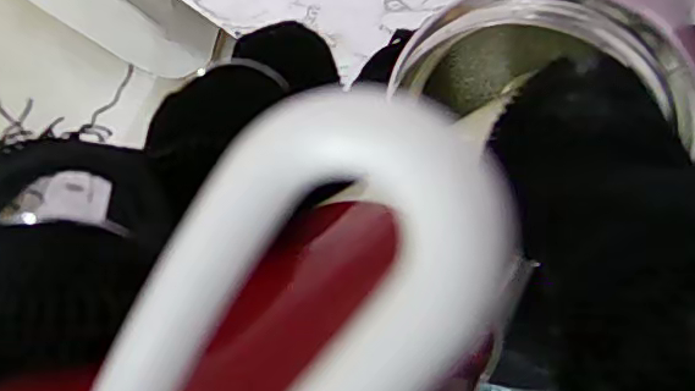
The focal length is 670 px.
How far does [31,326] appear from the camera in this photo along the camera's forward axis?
66 mm

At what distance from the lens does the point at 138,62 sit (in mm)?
727

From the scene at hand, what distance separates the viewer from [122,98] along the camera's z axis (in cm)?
72.8

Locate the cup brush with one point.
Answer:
[448,271]

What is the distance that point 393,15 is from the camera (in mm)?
525

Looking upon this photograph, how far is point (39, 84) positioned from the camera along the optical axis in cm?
63.8

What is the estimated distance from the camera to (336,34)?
587mm

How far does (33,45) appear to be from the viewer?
2.038 ft
